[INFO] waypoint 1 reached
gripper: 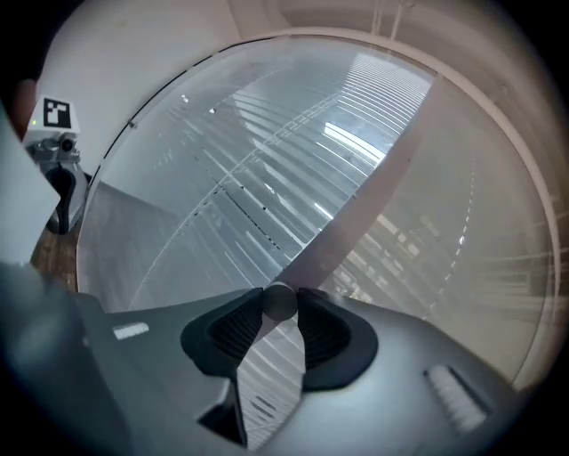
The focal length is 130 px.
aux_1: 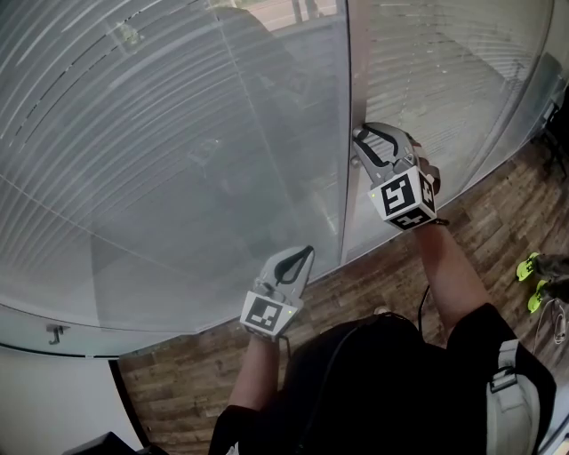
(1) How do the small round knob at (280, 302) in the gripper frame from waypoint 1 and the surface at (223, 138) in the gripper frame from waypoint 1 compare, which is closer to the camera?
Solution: The small round knob at (280, 302) in the gripper frame from waypoint 1 sits closer.
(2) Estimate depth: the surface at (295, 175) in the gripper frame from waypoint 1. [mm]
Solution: Approximately 160 millimetres.
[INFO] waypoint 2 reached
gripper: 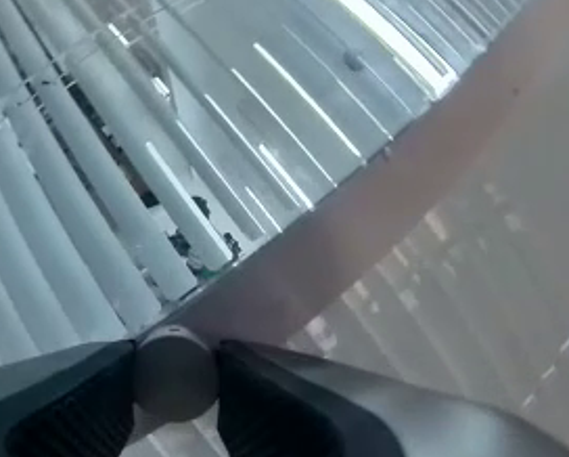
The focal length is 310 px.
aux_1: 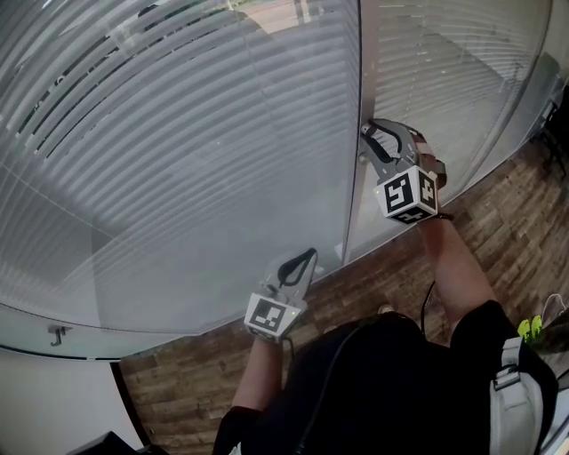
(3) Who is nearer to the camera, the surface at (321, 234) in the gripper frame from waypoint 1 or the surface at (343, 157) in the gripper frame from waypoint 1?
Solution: The surface at (321, 234) in the gripper frame from waypoint 1 is nearer the lens.
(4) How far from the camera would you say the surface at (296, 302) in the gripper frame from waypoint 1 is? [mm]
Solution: Maybe 101 millimetres.
